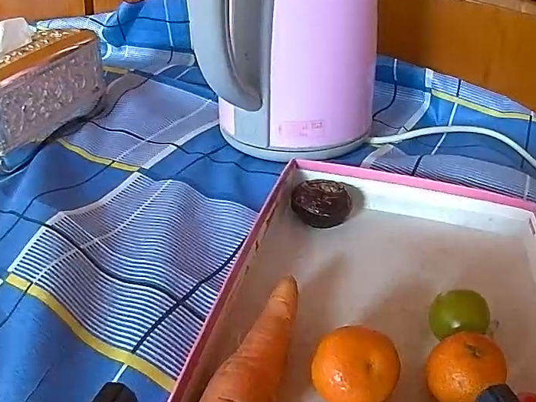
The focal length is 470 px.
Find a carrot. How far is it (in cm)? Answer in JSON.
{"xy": [251, 374], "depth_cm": 19.7}
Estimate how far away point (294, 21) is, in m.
0.323
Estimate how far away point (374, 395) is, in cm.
19.7
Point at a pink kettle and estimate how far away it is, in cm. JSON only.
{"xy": [286, 13], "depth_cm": 31.8}
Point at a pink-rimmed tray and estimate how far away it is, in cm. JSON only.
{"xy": [532, 223], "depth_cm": 31.1}
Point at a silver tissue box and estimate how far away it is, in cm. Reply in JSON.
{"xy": [18, 98], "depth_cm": 36.2}
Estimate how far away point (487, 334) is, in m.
0.235
